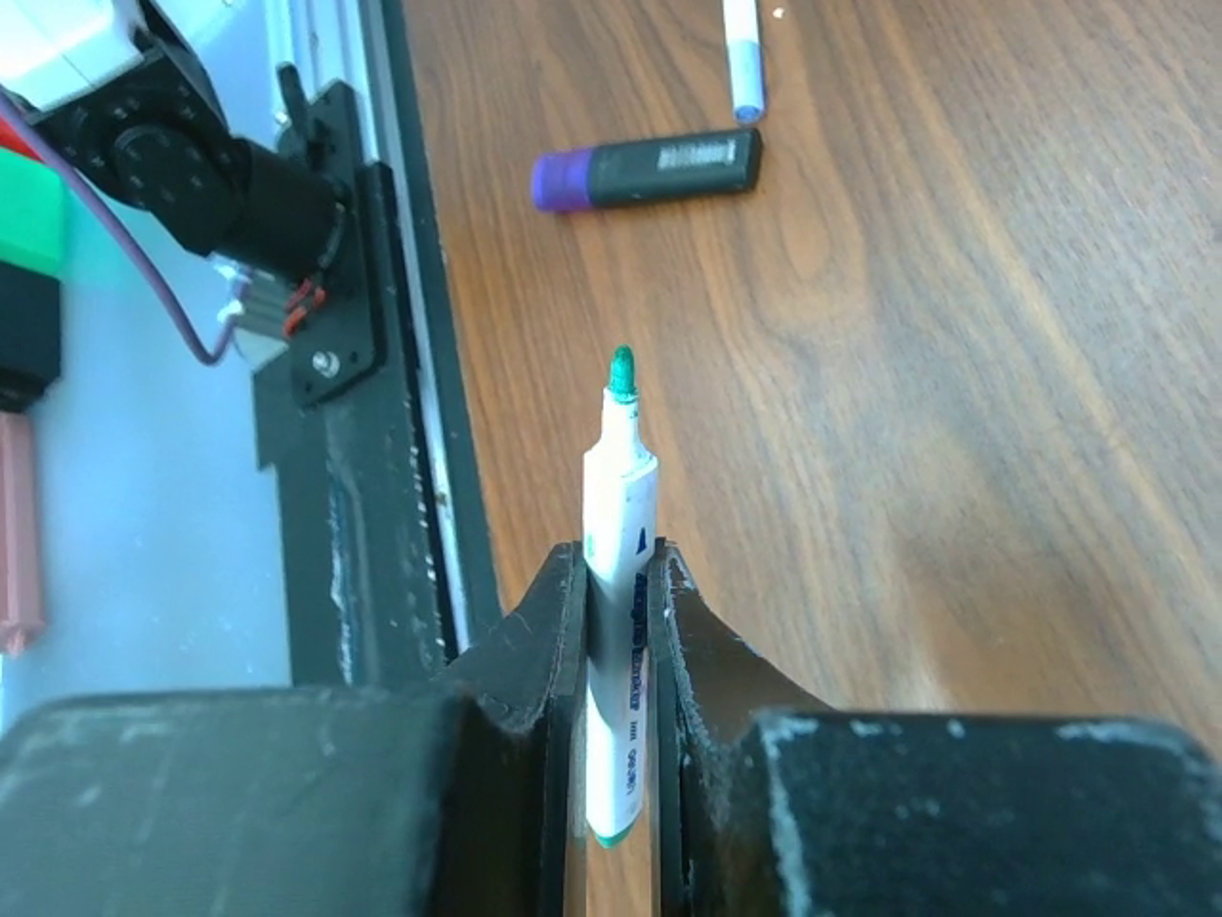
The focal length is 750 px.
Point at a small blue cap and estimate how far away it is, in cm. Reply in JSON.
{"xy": [745, 52], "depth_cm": 29.3}
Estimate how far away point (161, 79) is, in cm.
30.5
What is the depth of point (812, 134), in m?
0.28
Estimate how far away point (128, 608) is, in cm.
50.7
